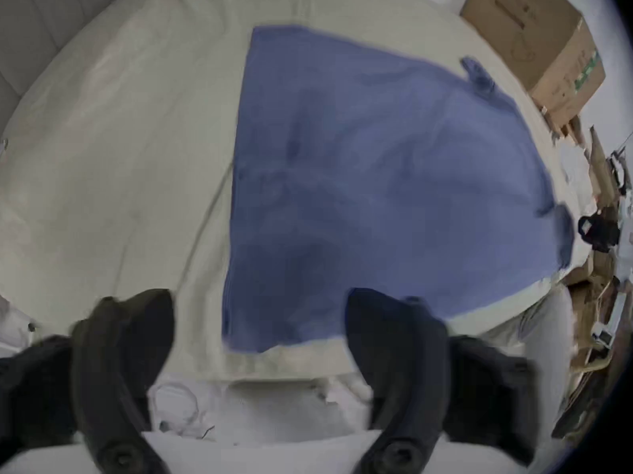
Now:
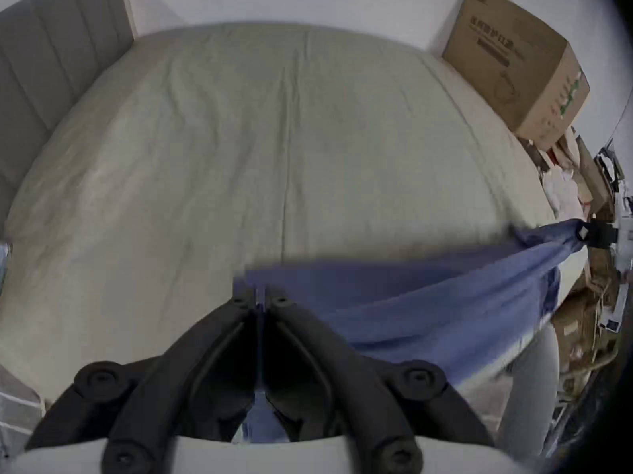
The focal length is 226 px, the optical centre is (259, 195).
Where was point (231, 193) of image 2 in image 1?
[238, 60]
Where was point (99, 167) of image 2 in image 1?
[104, 57]
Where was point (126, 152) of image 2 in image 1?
[133, 43]
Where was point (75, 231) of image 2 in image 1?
[71, 109]
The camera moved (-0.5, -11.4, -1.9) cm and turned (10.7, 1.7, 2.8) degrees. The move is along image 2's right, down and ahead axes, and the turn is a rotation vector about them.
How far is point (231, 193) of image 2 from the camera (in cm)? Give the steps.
Same point in image 1: (238, 60)
Lens distortion: too large to triangulate
Depth ≈ 29.4 cm
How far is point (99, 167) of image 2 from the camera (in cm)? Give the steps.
Same point in image 1: (104, 57)
Lens distortion: too large to triangulate
Depth ≈ 31.8 cm
